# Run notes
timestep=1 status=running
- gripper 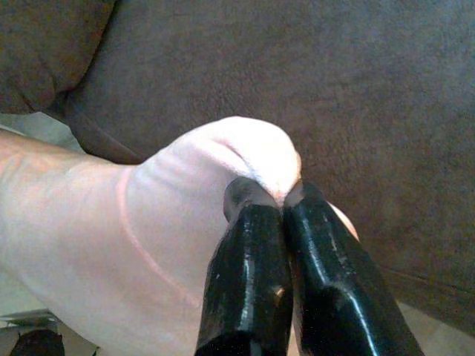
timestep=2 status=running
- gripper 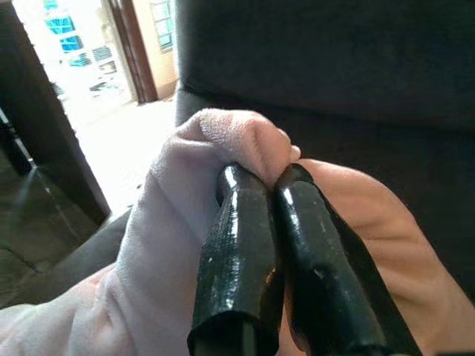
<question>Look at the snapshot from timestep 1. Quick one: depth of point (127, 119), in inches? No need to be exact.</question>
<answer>Seen from the camera, point (127, 119) lies at a depth of 10 inches.</answer>
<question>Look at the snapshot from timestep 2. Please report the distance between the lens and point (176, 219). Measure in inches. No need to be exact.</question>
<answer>The estimated depth of point (176, 219) from the camera is 4 inches.</answer>
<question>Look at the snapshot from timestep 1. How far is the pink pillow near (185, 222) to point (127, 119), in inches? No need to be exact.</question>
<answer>The Euclidean distance from the pink pillow near (185, 222) to point (127, 119) measures 7 inches.</answer>
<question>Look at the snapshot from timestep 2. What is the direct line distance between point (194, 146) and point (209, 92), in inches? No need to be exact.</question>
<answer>The straight-line distance between point (194, 146) and point (209, 92) is 15 inches.</answer>
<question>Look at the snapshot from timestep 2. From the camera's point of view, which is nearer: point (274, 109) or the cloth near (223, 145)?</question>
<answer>Between point (274, 109) and the cloth near (223, 145), the lens is nearest to the cloth near (223, 145).</answer>
